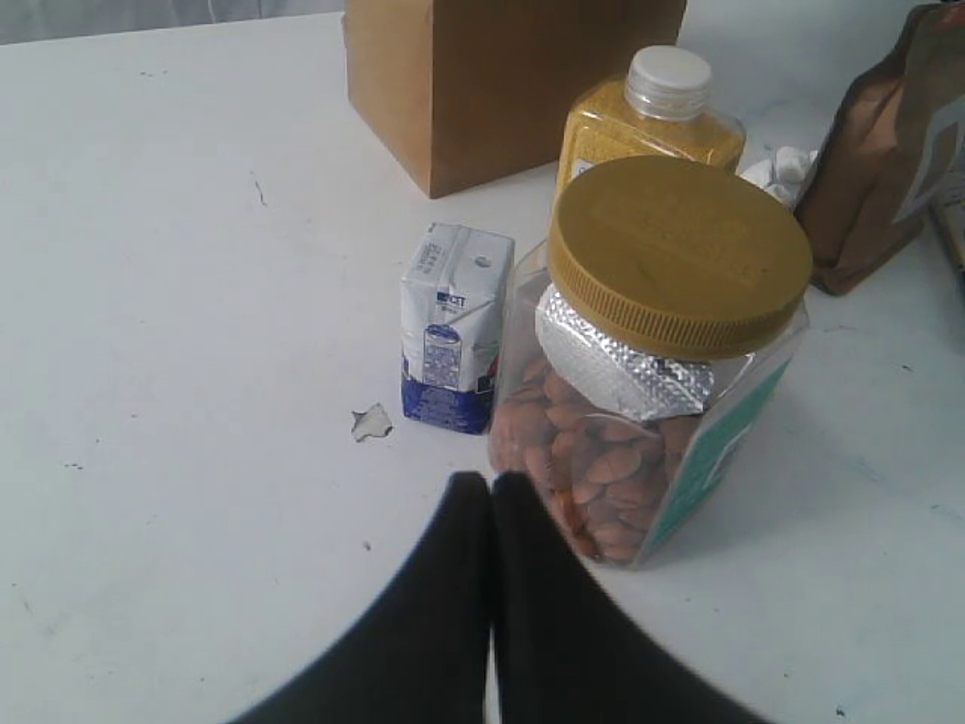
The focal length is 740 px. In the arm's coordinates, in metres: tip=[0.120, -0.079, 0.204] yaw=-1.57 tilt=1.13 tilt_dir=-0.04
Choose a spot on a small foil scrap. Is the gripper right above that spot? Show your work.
Small foil scrap: at (368, 421)
Going straight down, the gripper lands: below the image
Gap right in the image: about -0.040 m
Gap up in the image: about 0.173 m
Image right, in the arm's axes = (cos(yaw), sin(yaw)) = (cos(-1.57), sin(-1.57)) = (0.001, -1.000)
Image up, in the arm's axes = (-sin(yaw), cos(yaw)) = (1.000, 0.001)
Move = gap right * image right + gap up * image up = -0.040 * (0.001, -1.000) + 0.173 * (1.000, 0.001) = (0.173, 0.040) m
New position = tip + move = (0.120, -0.079) + (0.173, 0.040) = (0.293, -0.039) m
Length of the move = sqrt(0.173^2 + 0.040^2) = 0.178 m
Lined up (within 0.02 m)? 0.178 >= 0.02, so no
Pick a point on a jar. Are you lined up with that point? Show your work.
Jar: at (662, 346)
Going straight down, the gripper lands: below the image
Gap right in the image: about 0.065 m
Gap up in the image: about 0.106 m
Image right, in the arm's axes = (cos(yaw), sin(yaw)) = (cos(-1.57), sin(-1.57)) = (0.001, -1.000)
Image up, in the arm's axes = (-sin(yaw), cos(yaw)) = (1.000, 0.001)
Move = gap right * image right + gap up * image up = 0.065 * (0.001, -1.000) + 0.106 * (1.000, 0.001) = (0.106, -0.065) m
New position = tip + move = (0.120, -0.079) + (0.106, -0.065) = (0.226, -0.144) m
Length of the move = sqrt(0.106^2 + (-0.065)^2) = 0.124 m
Lined up (within 0.02 m)? 0.124 >= 0.02, so no
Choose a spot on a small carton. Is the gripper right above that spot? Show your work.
Small carton: at (454, 323)
Going straight down, the gripper lands: below the image
Gap right in the image: about -0.001 m
Gap up in the image: about 0.169 m
Image right, in the arm's axes = (cos(yaw), sin(yaw)) = (cos(-1.57), sin(-1.57)) = (0.001, -1.000)
Image up, in the arm's axes = (-sin(yaw), cos(yaw)) = (1.000, 0.001)
Move = gap right * image right + gap up * image up = -0.001 * (0.001, -1.000) + 0.169 * (1.000, 0.001) = (0.169, 0.001) m
New position = tip + move = (0.120, -0.079) + (0.169, 0.001) = (0.289, -0.078) m
Length of the move = sqrt(0.169^2 + 0.001^2) = 0.169 m
Lined up (within 0.02 m)? 0.169 >= 0.02, so no
